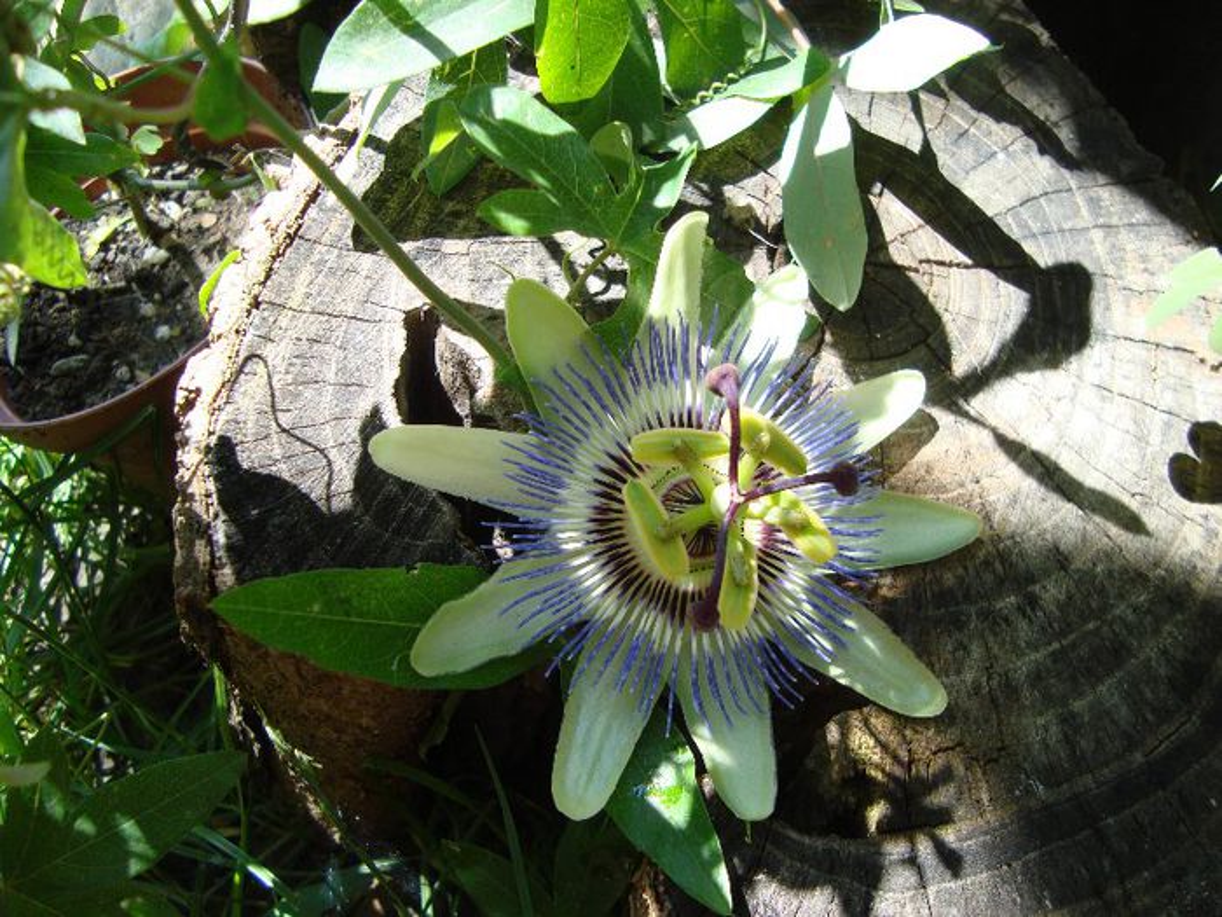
camera range to the green leaf at pixel 360,620: 27.0 cm
closer one (the spot at 124,626, the flower center at pixel 723,503): the flower center at pixel 723,503
Euclidean the flower center at pixel 723,503–the passionflower bloom at pixel 685,528: 0.8 cm
the spot at 1187,282 / the green leaf at pixel 360,620 distance: 13.4 cm
the passionflower bloom at pixel 685,528 distance from lens: 27.3 cm
